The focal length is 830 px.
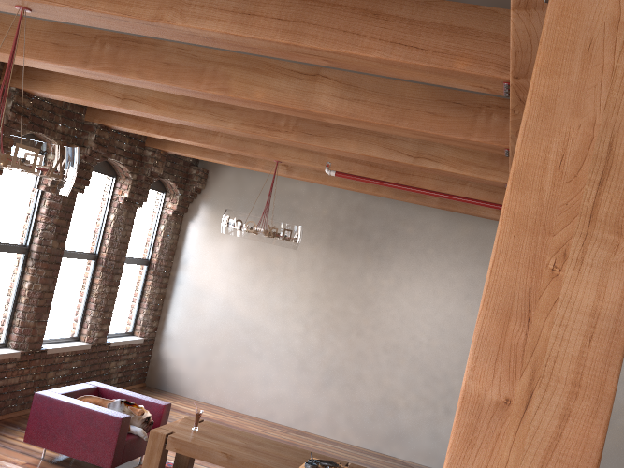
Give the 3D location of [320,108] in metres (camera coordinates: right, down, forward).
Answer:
(0.05, -0.74, 4.87)

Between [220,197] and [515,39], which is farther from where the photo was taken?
[220,197]

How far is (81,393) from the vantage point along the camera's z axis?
25.1 feet

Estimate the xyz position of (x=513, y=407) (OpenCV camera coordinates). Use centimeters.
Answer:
(41, 35, 168)

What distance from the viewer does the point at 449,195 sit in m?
6.97

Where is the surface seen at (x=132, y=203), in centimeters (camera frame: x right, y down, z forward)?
(-218, -37, 1001)

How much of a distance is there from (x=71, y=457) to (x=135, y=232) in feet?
13.6

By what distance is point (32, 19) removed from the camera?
5.36 meters

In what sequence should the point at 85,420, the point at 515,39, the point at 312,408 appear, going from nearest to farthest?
the point at 515,39
the point at 85,420
the point at 312,408

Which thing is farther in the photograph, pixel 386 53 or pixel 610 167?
pixel 386 53

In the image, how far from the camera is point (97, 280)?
9.79 metres

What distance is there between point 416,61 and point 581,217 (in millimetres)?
1724

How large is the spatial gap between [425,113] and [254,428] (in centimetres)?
669

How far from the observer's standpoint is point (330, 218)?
11.1 meters

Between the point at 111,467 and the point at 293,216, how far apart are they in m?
5.02

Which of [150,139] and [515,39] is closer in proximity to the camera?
[515,39]

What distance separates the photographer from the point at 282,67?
495cm

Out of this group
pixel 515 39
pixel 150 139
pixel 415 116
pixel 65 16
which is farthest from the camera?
pixel 150 139

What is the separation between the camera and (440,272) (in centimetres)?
1073

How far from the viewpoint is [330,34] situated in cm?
336

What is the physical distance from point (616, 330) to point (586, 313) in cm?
7

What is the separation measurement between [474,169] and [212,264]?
6005 mm

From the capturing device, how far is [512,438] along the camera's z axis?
5.49 ft
